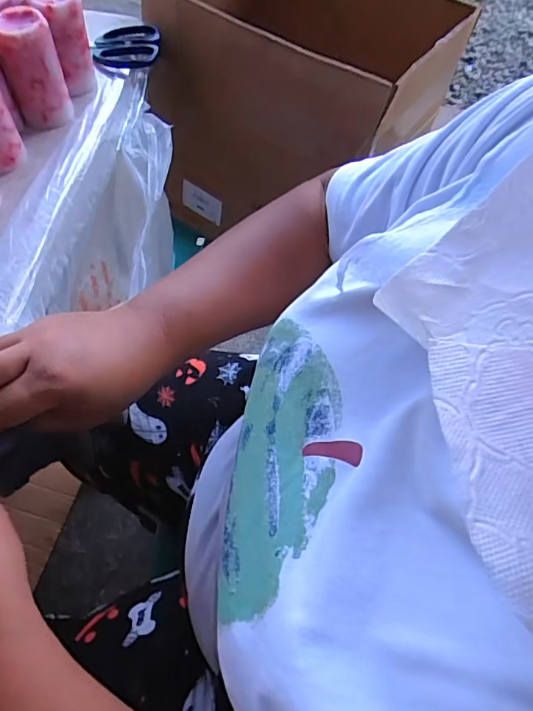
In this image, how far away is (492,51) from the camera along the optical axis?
6.349ft

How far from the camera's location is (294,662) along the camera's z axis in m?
0.192

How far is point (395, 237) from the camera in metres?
0.229

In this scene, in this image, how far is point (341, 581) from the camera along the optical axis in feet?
0.656

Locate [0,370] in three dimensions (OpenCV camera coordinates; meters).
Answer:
(-0.146, 0.008, 0.256)

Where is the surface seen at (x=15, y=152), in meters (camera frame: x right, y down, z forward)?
(-0.246, -0.198, 0.451)

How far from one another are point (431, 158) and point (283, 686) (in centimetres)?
26.8

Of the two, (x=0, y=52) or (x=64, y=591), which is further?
(x=64, y=591)

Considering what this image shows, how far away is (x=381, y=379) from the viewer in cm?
23.8

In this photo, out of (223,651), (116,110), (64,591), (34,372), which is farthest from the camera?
(64,591)

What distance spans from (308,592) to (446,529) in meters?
0.060

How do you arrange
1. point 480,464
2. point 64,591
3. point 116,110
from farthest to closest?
point 64,591, point 116,110, point 480,464

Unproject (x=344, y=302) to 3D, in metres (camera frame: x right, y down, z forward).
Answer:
(0.039, -0.029, 0.267)

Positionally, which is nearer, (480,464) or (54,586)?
(480,464)

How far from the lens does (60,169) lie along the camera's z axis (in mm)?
462

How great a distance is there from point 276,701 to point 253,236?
28.1 cm

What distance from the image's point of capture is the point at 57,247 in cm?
44.7

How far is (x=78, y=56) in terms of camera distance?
1.594ft

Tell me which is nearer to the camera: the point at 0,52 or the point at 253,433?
the point at 253,433

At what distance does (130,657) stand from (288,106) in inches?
23.56

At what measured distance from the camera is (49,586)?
37.38 inches

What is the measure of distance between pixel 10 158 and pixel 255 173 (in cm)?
34.5
